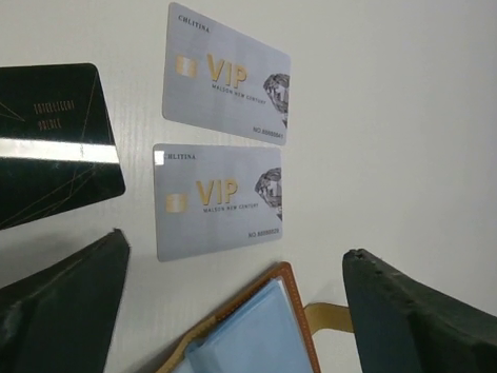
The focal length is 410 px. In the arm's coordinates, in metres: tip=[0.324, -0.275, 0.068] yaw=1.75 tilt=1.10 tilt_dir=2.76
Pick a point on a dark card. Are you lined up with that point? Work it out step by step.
Dark card: at (15, 141)
Spot straight below the gripper: (154, 247)
Offset right in the image ≈ -0.057 m
Offset up in the image ≈ 0.042 m
Image right, in the arm's axes = (cos(yaw), sin(yaw)) = (cos(1.75), sin(1.75)) = (-0.178, 0.984)
Image up, in the arm's axes = (-sin(yaw), cos(yaw)) = (-0.984, -0.178)
Move = offset right × image right + offset up × image up = -0.057 × (-0.178, 0.984) + 0.042 × (-0.984, -0.178) = (-0.031, -0.064) m
Target = tip + move = (0.324, -0.275) + (-0.031, -0.064) = (0.293, -0.339) m
Distance to move = √((-0.031)² + (-0.064)²) = 0.071 m
Lined up (within 0.02 m)? 0.071 ≥ 0.02, so no
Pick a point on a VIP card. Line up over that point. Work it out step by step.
VIP card: at (225, 80)
Spot straight below the gripper: (154, 247)
Offset right in the image ≈ 0.041 m
Offset up in the image ≈ 0.083 m
Image right, in the arm's axes = (cos(yaw), sin(yaw)) = (cos(1.75), sin(1.75)) = (-0.178, 0.984)
Image up, in the arm's axes = (-sin(yaw), cos(yaw)) = (-0.984, -0.178)
Move = offset right × image right + offset up × image up = 0.041 × (-0.178, 0.984) + 0.083 × (-0.984, -0.178) = (-0.089, 0.026) m
Target = tip + move = (0.324, -0.275) + (-0.089, 0.026) = (0.235, -0.249) m
Distance to move = √((-0.089)² + 0.026²) = 0.093 m
Lined up to begin with (within 0.02 m)? 0.093 ≥ 0.02, so no
